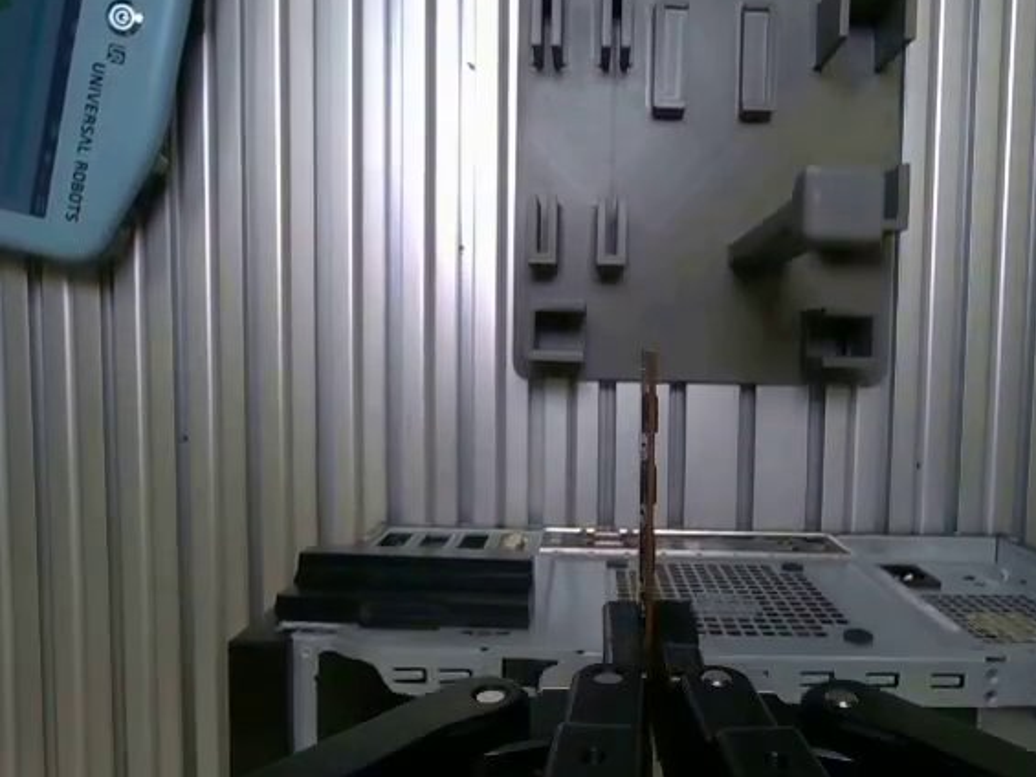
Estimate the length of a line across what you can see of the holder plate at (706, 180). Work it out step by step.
True span ≈ 20.1 cm
Opposite edges: (516, 174), (909, 180)
Span in the image = √((909 - 516)² + (180 - 174)²) = 393 px
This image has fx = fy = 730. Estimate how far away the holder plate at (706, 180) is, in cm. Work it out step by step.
Depth = focal length × true span / span in the image = 730 × 20.1 / 393 = 37.3 cm
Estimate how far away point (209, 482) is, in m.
0.404
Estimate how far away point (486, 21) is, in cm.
39.2
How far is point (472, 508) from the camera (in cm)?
40.7
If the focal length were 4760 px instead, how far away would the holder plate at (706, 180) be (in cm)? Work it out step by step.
Depth = focal length × true span / span in the image = 4760 × 20.1 / 393 = 243.5 cm
